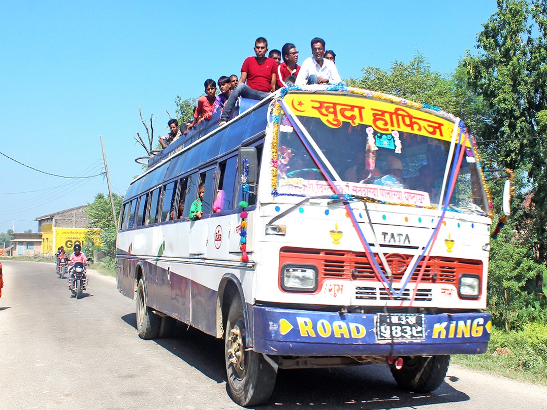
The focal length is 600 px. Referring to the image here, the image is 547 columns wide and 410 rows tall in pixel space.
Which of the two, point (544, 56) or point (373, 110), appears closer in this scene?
point (373, 110)

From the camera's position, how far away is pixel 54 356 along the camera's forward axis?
28.5 feet

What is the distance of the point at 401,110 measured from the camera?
236 inches

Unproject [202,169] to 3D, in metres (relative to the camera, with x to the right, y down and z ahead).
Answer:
(-0.91, -0.45, 7.69)

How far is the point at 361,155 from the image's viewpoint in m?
5.63

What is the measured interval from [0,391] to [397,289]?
4.46 m

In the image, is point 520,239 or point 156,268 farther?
point 520,239

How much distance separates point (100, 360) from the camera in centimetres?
844

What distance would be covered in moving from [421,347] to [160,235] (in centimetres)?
542

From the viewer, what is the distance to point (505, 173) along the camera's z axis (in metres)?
6.30

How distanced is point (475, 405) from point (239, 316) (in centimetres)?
253

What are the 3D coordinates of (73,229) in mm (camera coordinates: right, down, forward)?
(-25039, 3087, 75298)

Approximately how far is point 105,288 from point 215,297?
1885 cm

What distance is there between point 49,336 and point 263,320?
23.4ft

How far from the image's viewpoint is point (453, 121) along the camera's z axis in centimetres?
624

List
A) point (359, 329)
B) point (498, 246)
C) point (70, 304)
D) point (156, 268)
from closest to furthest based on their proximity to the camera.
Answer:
point (359, 329) → point (156, 268) → point (498, 246) → point (70, 304)

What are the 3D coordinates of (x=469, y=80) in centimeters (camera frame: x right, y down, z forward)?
(663, -422, 2026)

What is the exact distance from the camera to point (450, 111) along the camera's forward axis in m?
22.6

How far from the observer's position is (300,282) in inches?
200

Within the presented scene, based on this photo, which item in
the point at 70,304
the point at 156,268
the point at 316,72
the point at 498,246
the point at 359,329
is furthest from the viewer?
the point at 70,304

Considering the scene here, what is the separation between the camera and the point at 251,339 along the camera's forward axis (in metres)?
5.31

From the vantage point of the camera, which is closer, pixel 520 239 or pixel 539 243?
pixel 520 239

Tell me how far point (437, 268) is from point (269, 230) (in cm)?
165
